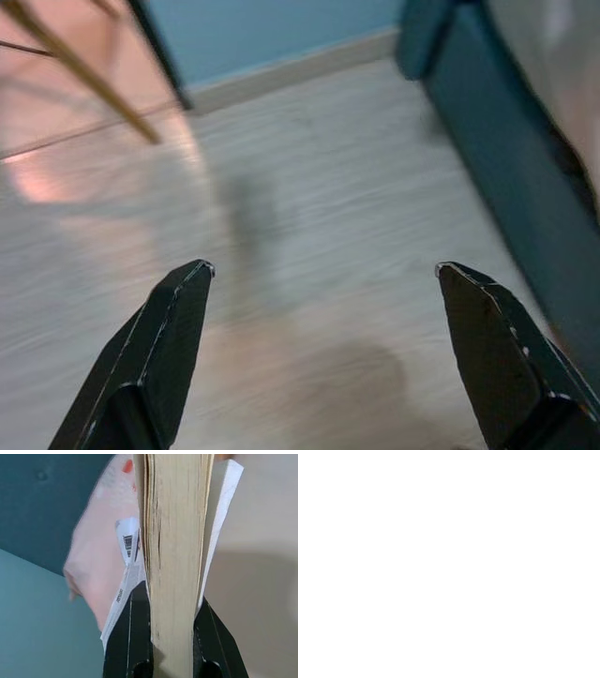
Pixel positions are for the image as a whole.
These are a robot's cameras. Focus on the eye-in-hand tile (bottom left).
The camera sees the yellowed pages located at (174, 536) at a depth of 7.3 cm.
The distance between the lens and the surface at (196, 472) is 7.3 cm.
Straight-line distance, the yellowed pages located at (174, 536) to the surface at (164, 548): 0.5 cm.
